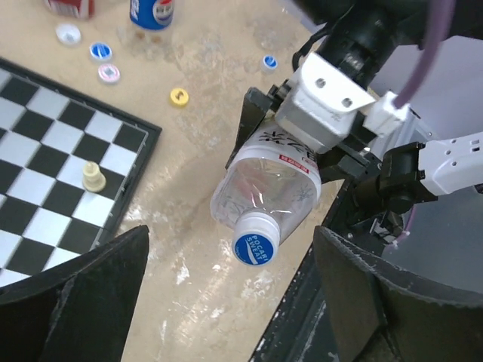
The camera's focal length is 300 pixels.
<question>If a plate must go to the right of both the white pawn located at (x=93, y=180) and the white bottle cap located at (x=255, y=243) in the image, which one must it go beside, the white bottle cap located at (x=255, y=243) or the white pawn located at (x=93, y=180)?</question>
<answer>the white bottle cap</answer>
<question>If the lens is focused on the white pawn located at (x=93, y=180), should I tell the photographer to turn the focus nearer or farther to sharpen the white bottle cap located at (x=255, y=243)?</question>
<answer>nearer</answer>
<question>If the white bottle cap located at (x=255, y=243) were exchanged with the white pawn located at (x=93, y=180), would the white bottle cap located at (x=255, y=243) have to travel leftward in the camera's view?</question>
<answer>yes</answer>
